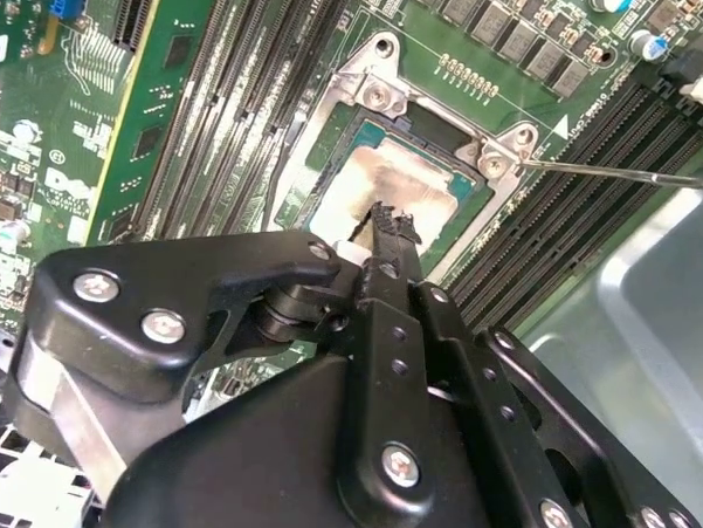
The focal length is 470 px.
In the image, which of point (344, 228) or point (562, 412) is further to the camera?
point (344, 228)

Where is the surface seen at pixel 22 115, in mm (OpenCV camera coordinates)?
(-111, -50, 155)

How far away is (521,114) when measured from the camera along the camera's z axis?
15.3 centimetres

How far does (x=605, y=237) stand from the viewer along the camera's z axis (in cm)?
17.8

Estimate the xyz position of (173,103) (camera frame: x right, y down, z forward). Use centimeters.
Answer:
(-5.5, -5.0, 14.3)

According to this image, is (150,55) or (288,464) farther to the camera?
(150,55)

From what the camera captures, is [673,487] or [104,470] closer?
[104,470]

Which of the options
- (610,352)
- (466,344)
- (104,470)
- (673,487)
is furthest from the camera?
(610,352)

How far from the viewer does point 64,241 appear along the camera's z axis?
18.4 centimetres

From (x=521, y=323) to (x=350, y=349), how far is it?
0.136 m

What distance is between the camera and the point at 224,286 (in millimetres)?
86

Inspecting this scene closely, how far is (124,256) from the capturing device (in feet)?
0.255

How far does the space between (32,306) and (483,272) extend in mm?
157

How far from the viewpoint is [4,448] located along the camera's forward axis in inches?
9.19

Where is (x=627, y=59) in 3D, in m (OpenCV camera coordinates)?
(0.086, -0.064, 0.143)

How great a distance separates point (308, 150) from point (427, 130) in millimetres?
41

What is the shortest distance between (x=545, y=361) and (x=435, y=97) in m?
0.118

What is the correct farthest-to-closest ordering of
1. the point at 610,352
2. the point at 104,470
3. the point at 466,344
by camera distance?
the point at 610,352 > the point at 466,344 > the point at 104,470

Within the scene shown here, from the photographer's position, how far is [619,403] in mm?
156

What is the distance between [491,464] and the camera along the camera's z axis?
0.074 meters

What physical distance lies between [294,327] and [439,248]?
0.292ft

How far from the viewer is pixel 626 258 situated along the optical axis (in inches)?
7.09
